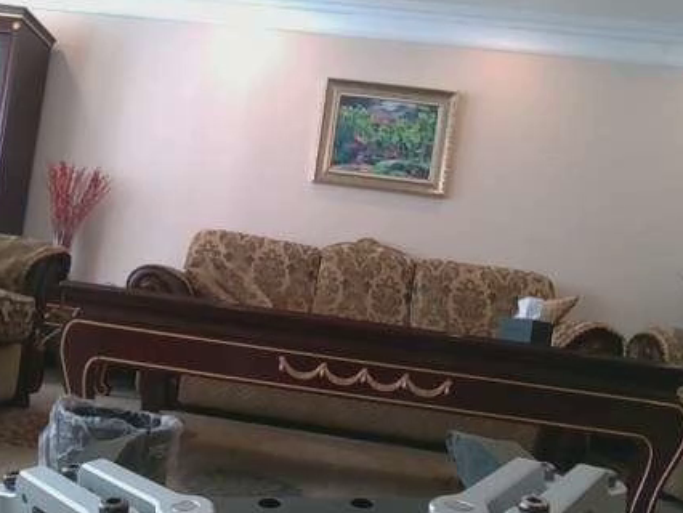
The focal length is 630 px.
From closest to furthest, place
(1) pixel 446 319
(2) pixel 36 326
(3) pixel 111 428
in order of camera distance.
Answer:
1. (3) pixel 111 428
2. (2) pixel 36 326
3. (1) pixel 446 319

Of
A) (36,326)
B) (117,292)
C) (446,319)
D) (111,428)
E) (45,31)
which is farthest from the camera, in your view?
(45,31)

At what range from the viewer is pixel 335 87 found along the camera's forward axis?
12.918 ft

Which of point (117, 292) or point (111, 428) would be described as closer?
point (111, 428)

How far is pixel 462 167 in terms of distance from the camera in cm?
390.5

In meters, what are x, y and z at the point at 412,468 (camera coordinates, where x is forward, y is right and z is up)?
(2.342, 0.265, -0.796)

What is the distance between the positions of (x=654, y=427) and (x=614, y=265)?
7.683 feet

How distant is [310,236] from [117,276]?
1182 millimetres

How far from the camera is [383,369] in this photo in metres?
1.658

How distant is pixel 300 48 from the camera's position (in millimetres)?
3973

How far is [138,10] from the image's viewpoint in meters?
3.977

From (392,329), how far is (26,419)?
1.399 metres

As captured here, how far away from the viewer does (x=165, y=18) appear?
3.978m

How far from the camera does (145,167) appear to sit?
3.861 meters

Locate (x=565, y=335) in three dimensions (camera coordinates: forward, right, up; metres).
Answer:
(2.893, 0.985, -0.358)

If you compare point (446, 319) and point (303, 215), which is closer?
point (446, 319)

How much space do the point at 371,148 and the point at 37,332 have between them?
7.515 ft

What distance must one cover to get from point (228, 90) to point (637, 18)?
2.438 metres

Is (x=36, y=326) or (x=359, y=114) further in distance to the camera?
(x=359, y=114)

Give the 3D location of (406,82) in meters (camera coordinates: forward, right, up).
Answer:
(3.961, 0.383, 1.052)

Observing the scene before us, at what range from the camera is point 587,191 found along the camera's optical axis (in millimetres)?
3896

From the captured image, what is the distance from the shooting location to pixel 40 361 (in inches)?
92.88

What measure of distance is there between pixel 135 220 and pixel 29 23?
129.6cm
